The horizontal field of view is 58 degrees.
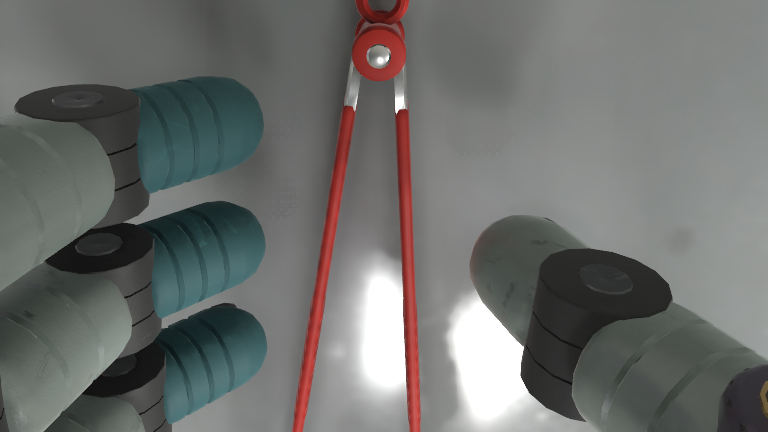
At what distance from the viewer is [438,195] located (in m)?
0.253

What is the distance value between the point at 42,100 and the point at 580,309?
0.418ft

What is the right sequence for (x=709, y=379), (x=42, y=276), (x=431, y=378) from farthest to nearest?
(x=431, y=378) > (x=42, y=276) > (x=709, y=379)

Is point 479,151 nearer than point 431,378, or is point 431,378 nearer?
point 479,151

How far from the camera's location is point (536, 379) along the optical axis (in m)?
0.170

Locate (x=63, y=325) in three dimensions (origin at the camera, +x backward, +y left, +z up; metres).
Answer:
(-0.146, 0.068, -0.023)

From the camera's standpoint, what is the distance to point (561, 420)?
0.991 ft

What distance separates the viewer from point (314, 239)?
0.262m

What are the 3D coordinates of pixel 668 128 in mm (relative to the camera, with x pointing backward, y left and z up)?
(-241, -99, 30)

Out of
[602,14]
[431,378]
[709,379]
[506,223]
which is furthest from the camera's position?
[431,378]

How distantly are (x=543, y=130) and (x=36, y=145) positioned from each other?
0.165m

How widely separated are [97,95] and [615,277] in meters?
0.127

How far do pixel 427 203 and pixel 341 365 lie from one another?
0.083 meters

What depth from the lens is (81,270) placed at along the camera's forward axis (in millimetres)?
159

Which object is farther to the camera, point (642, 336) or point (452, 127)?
point (452, 127)

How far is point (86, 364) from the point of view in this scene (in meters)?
0.149

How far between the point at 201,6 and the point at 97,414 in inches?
5.05

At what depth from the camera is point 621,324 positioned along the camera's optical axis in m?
0.151

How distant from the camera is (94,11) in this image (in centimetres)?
22.4

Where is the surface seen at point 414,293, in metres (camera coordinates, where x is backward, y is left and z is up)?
(-0.245, -0.011, -0.027)

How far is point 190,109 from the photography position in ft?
0.541

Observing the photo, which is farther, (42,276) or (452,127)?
(452,127)

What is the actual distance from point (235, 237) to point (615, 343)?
10.1 centimetres
